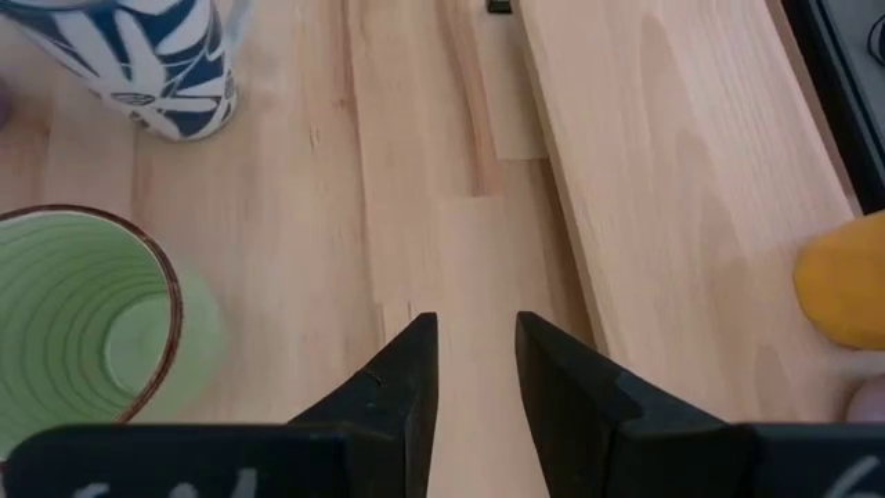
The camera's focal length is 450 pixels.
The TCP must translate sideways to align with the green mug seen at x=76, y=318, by 18.1 cm to the left.
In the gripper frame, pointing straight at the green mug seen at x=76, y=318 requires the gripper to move down.
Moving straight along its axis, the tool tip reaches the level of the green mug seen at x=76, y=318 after 8.9 cm.
